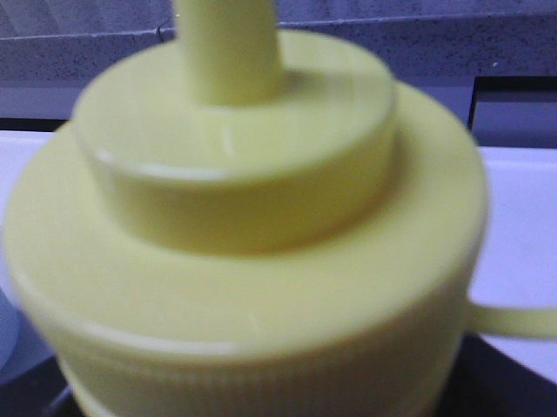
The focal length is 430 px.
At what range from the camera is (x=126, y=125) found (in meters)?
0.05

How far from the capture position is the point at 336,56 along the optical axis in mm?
66

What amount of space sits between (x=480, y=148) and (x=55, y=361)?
0.32 meters

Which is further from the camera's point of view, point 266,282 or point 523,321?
point 523,321

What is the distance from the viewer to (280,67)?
0.06m

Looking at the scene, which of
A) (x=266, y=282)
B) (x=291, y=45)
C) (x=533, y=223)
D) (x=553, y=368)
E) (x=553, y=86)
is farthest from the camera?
(x=553, y=86)

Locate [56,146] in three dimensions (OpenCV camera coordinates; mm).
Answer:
(-34, -8, 67)

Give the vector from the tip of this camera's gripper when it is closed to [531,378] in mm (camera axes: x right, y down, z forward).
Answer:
(33, -7, -56)

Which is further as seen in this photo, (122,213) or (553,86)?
(553,86)

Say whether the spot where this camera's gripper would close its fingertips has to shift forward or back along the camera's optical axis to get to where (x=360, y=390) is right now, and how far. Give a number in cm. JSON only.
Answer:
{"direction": "back", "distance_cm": 6.8}

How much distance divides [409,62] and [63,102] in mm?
319

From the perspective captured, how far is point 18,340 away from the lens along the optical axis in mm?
198

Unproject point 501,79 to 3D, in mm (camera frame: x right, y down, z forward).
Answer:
(155, -82, 297)

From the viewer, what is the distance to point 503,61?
26.9cm

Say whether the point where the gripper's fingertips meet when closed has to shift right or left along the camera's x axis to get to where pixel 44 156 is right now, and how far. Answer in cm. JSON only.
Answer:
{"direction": "left", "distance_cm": 3.8}

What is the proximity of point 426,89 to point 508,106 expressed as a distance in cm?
5.7

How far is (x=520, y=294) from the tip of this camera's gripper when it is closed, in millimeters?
162

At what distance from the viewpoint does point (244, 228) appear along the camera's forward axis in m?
0.05

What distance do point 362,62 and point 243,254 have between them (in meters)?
0.04

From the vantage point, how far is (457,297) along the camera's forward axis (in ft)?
0.17

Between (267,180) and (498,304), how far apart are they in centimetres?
21.4

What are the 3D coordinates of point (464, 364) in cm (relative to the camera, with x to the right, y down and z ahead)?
(2.7, 2.4, 6.3)

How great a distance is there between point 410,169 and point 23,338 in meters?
0.21

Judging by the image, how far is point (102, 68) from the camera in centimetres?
36.4

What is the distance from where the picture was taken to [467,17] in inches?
10.30

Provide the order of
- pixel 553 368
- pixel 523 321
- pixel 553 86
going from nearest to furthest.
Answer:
pixel 523 321 < pixel 553 368 < pixel 553 86
